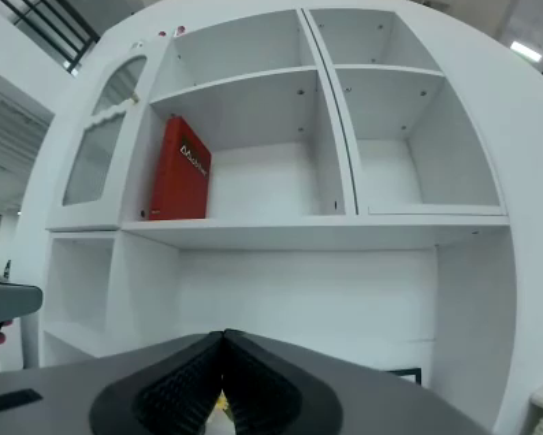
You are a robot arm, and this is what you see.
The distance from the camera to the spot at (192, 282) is 51.1 centimetres.
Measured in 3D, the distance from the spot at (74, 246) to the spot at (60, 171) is 22.1 centimetres.
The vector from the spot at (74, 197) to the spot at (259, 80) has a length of 50.6 centimetres.
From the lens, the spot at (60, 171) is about 38.0 centimetres away.
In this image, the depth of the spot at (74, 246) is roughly 40.5 centimetres.
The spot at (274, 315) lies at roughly 47.4 centimetres from the camera.
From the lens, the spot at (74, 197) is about 35.2 centimetres away.
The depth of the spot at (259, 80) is 39.3 centimetres.
